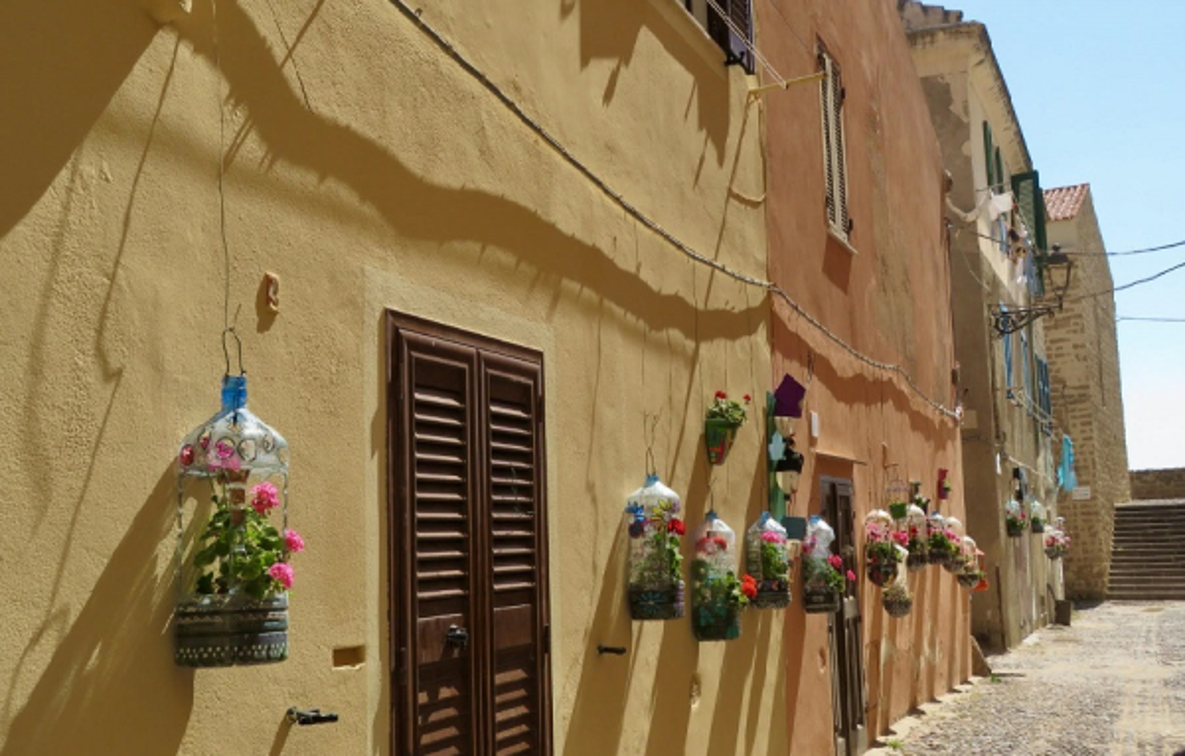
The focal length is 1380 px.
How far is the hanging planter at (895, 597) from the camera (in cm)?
1155.5
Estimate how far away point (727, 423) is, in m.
7.488
